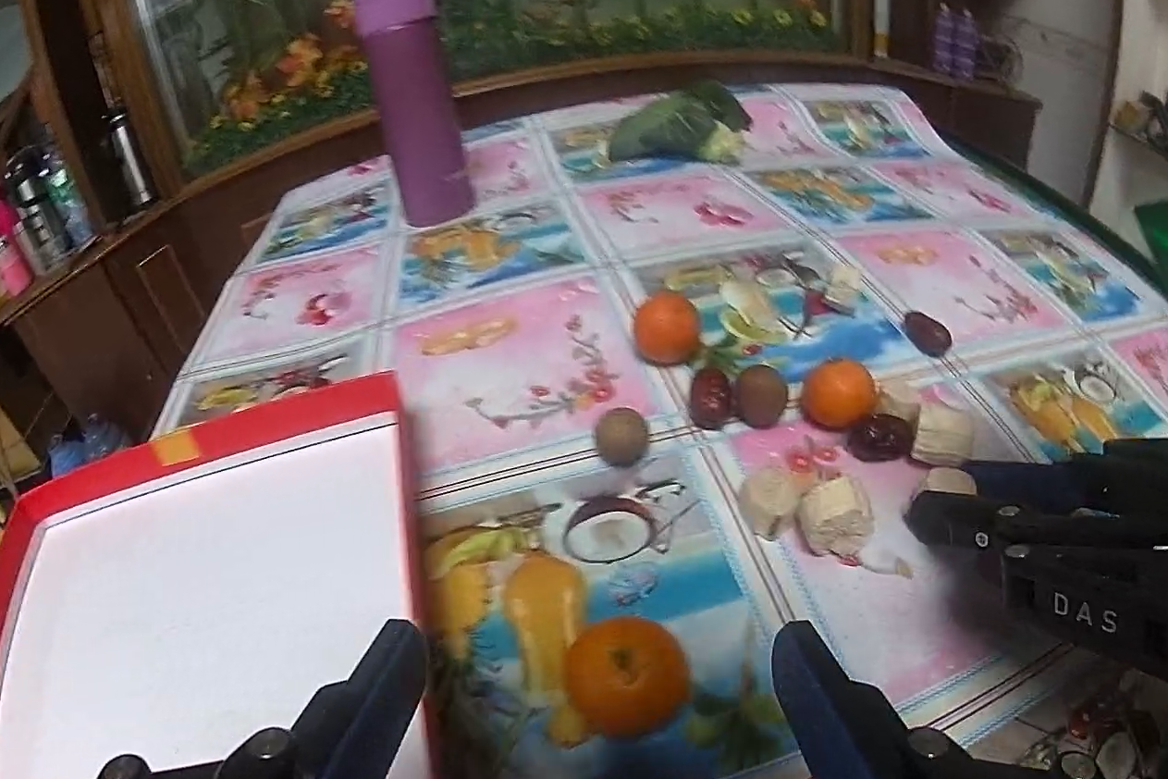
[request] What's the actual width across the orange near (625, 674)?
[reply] 35 mm
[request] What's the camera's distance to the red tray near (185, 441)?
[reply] 226 mm
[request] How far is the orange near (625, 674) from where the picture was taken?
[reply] 143 mm
